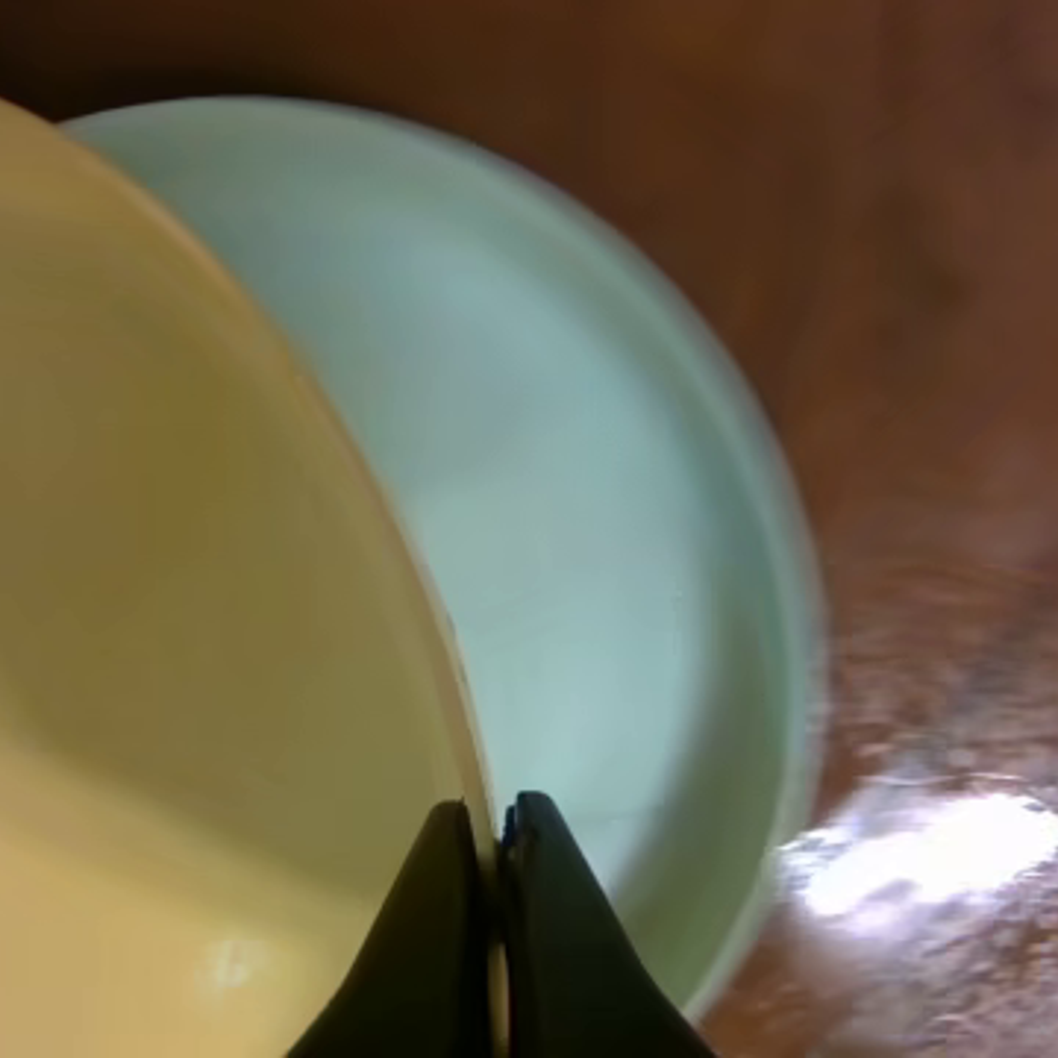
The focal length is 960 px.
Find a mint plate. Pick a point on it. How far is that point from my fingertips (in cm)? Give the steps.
Where the fingertips would meet: pixel (465, 875), depth ~ 9.5 cm
Mint plate: pixel (624, 504), depth ~ 17.0 cm
Ahead = object depth - fingertip depth = 17.0 - 9.5 = 7.5 cm
Right of the fingertips ~ 2.8 cm
Down from the fingertips ~ -3.9 cm
Distance = sqrt(ahead**2 + right**2 + down**2) = sqrt(7.5**2 + 2.8**2 + (-3.9)**2) = 8.9 cm
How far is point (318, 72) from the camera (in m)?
0.164
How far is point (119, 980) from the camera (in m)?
0.135
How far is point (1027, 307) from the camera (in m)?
0.166
